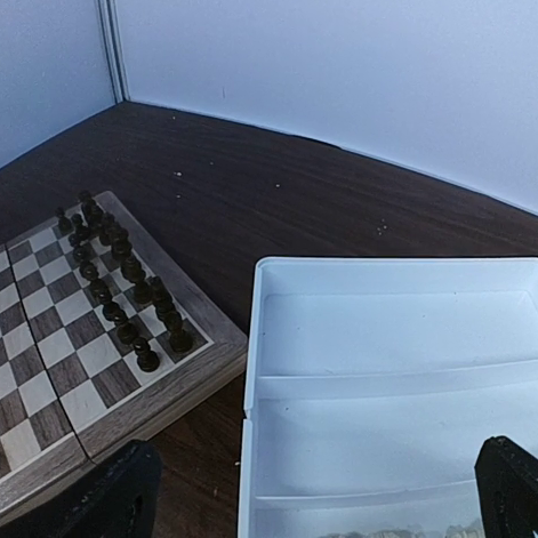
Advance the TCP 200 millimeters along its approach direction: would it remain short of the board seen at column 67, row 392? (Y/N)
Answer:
N
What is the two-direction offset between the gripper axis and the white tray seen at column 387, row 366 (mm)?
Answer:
Right 55 millimeters, down 102 millimeters
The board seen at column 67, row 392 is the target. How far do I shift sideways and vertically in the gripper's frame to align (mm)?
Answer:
Left 178 millimeters, down 91 millimeters
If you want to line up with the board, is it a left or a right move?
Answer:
Left
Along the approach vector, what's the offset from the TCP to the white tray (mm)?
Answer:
168 millimeters
